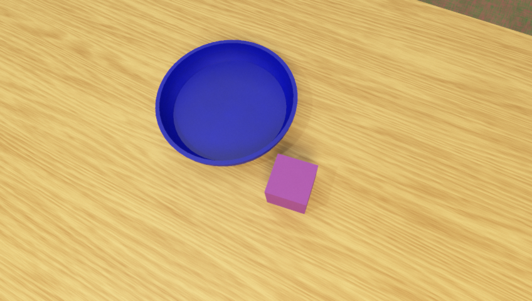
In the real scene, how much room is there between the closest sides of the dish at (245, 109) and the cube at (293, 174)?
1.2 centimeters
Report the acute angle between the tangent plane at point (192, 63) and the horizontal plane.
72°
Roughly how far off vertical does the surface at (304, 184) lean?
90°
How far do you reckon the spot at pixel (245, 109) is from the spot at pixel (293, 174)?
10.2 centimeters
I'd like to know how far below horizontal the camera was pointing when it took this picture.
68°
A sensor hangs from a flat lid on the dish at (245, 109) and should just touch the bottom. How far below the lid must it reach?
2.2 centimeters
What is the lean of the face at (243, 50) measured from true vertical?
17°
